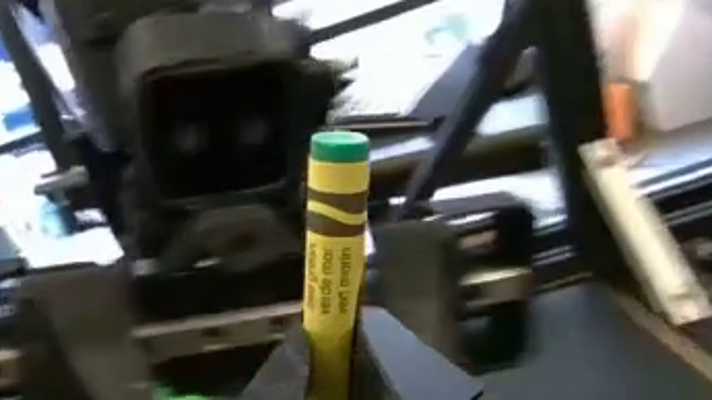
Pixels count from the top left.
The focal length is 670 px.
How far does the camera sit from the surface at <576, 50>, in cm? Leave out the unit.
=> 54.2
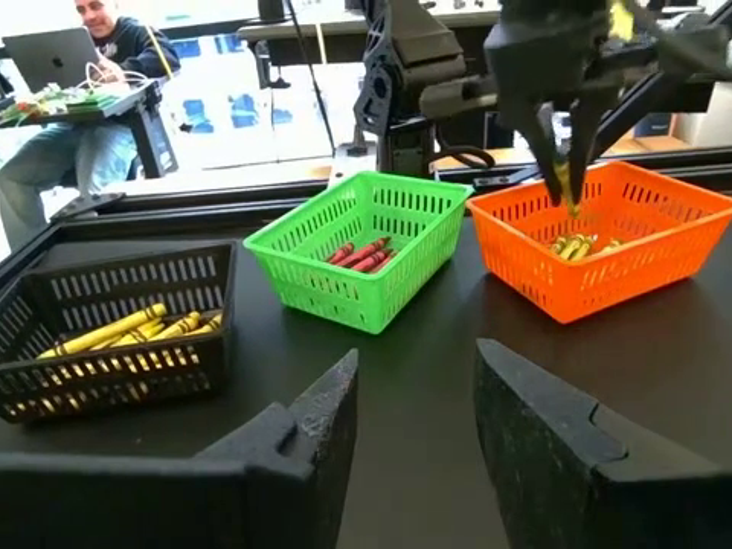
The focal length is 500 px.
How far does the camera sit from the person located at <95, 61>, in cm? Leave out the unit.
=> 174.0
